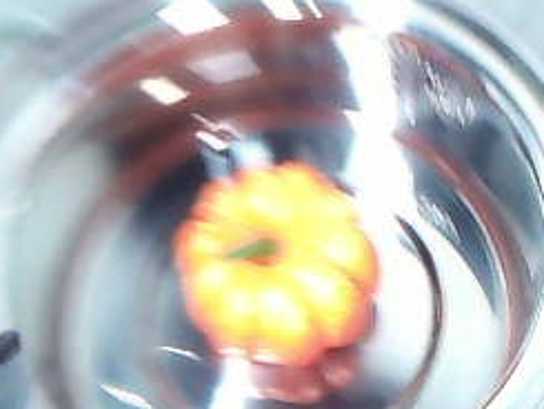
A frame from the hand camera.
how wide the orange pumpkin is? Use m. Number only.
0.073
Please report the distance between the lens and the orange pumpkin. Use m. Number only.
0.376
